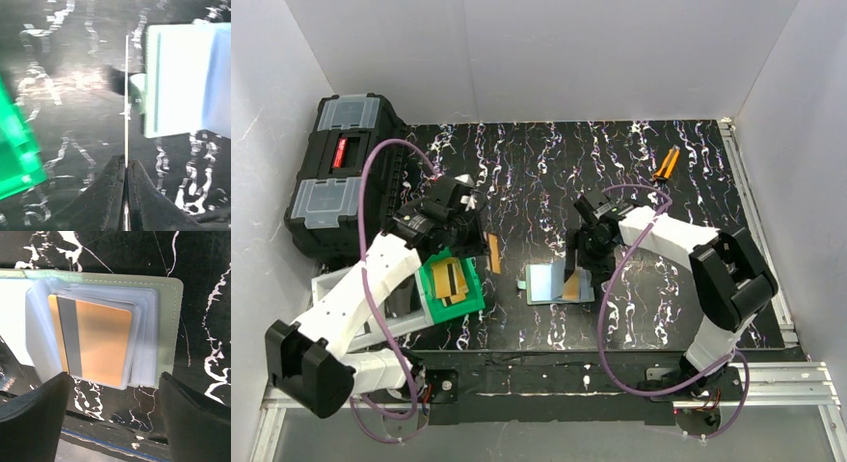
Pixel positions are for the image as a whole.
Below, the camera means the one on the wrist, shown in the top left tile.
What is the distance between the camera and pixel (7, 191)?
about 261 millimeters
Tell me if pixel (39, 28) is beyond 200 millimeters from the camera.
yes
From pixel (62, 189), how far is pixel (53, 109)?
about 81 millimeters
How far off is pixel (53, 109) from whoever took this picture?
about 295 millimeters
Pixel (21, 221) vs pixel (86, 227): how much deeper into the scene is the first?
about 245 millimeters
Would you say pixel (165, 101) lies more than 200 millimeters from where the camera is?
yes
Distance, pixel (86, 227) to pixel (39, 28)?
about 220 millimeters
